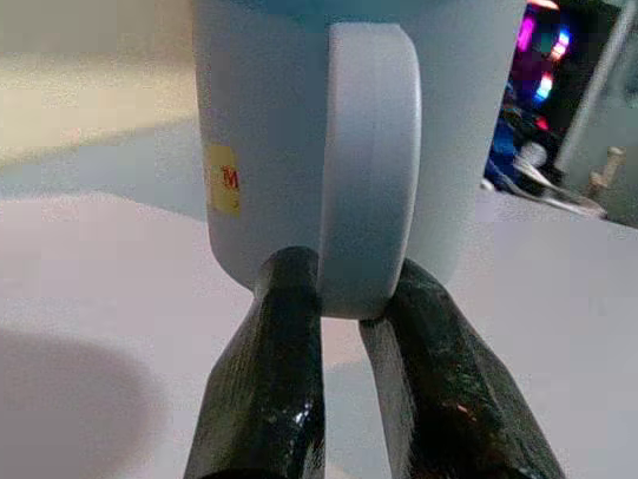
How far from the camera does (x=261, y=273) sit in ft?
0.327

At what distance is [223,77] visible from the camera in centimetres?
10.7

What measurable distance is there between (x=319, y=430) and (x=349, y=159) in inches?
1.46

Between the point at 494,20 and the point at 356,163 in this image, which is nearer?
the point at 356,163

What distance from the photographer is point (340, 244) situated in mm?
73

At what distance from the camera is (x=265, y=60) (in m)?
0.095

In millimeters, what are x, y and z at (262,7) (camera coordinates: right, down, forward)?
(-11, -45, 91)

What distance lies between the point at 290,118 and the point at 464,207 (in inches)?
2.13

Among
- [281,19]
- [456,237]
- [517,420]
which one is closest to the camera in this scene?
[517,420]

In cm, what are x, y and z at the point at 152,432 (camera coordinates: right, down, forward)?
(-6.3, 7.3, 17.9)

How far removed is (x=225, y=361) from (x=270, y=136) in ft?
0.172

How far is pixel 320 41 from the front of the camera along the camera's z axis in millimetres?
88

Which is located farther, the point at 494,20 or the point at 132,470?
the point at 132,470

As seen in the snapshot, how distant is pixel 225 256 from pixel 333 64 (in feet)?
0.243

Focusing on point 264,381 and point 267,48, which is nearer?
point 264,381

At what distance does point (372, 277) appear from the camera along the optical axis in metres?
0.075

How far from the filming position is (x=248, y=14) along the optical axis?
0.308 feet

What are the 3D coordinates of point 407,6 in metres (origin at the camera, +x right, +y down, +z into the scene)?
(0.016, -0.042, 0.085)

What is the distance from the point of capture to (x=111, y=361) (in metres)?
0.207

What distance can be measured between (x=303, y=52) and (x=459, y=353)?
0.060 metres

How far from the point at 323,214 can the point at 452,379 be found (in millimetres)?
30

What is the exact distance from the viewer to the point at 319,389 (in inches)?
2.46

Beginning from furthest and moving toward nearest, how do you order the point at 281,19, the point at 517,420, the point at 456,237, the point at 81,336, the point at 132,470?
the point at 81,336
the point at 132,470
the point at 456,237
the point at 281,19
the point at 517,420
